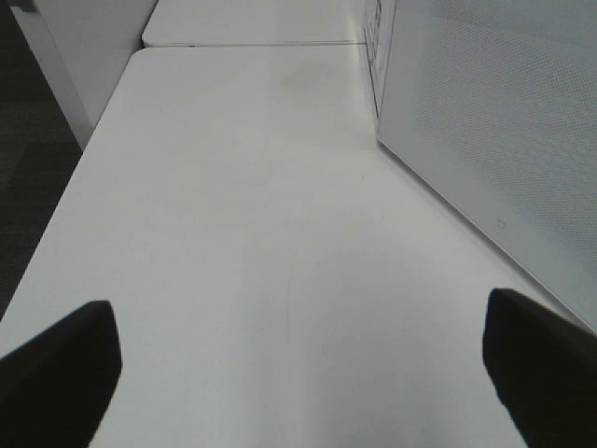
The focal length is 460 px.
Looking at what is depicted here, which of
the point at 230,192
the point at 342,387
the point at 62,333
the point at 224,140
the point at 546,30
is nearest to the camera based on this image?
the point at 62,333

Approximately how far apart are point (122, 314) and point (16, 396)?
34.4 centimetres

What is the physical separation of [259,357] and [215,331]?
0.04m

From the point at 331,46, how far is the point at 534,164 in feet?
1.41

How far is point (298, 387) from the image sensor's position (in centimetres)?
35.4

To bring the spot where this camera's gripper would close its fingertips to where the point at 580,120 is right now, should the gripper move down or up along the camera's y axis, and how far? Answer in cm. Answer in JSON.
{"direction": "up", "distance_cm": 8.8}

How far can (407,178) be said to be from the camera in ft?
1.67

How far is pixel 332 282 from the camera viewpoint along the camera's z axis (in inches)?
16.49

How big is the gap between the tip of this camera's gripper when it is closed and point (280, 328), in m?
0.28

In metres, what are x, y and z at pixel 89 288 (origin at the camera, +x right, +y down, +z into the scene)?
(-0.189, 0.077, 0.421)

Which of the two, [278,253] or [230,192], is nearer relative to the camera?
[278,253]

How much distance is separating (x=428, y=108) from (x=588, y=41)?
169mm

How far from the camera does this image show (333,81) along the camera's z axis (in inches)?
25.43

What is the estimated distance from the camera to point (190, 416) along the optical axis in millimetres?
342

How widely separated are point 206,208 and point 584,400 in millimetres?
431

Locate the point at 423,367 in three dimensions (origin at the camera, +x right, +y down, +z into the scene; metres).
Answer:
(0.099, 0.128, 0.363)

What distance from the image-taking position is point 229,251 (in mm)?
446

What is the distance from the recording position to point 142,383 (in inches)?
14.18

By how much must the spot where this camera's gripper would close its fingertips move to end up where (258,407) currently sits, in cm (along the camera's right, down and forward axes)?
(-2.8, 12.0, 22.4)

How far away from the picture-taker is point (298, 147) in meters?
0.55

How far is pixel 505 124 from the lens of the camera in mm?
373

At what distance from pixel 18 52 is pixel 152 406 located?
2.56 metres

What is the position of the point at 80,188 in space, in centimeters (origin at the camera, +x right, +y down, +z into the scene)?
(-23.9, -1.7, 51.3)

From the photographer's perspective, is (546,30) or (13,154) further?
(13,154)

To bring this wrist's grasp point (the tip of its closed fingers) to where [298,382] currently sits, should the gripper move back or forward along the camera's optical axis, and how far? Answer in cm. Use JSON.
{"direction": "forward", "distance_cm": 23.6}

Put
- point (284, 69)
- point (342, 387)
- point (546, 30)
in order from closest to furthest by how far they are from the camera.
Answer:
point (546, 30), point (342, 387), point (284, 69)

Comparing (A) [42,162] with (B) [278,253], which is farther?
(A) [42,162]
